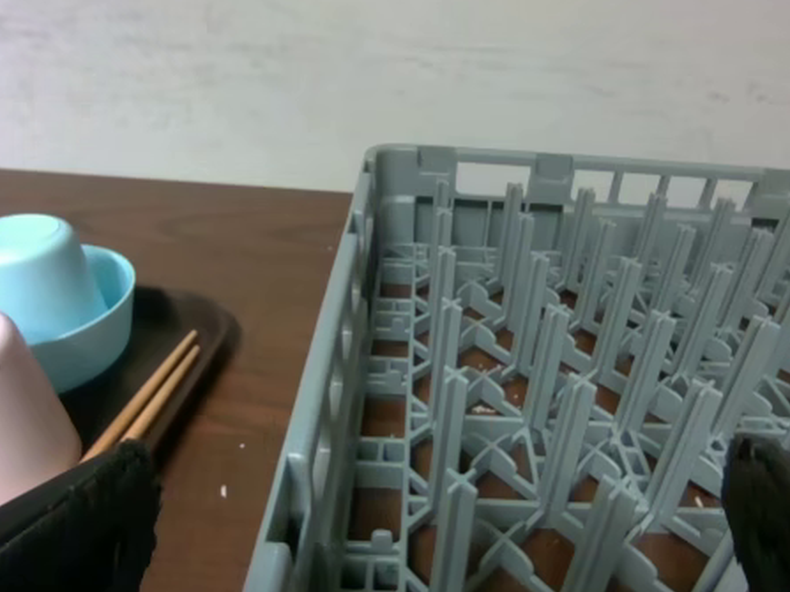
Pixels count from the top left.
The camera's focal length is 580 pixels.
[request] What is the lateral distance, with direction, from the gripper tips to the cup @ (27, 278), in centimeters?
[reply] About 20.9 cm left, I think.
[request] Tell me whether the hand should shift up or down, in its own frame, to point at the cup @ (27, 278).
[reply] Move the gripper down.
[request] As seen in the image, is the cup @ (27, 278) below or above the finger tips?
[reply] In the image, the cup @ (27, 278) is above the finger tips.
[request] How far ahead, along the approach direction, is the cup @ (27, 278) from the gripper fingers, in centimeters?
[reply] Approximately 19.4 cm.
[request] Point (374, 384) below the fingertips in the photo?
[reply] No.
